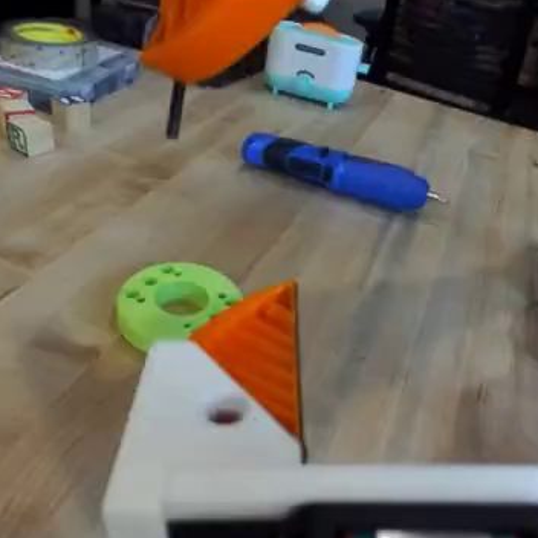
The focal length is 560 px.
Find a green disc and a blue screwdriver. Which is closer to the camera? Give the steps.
Green disc: at (176, 292), depth ≈ 41.1 cm
Blue screwdriver: at (384, 184), depth ≈ 57.1 cm
Depths: 41.1 < 57.1
Closer to the camera: green disc
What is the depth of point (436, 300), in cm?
48.0
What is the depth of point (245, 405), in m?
0.132
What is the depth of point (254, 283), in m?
0.455
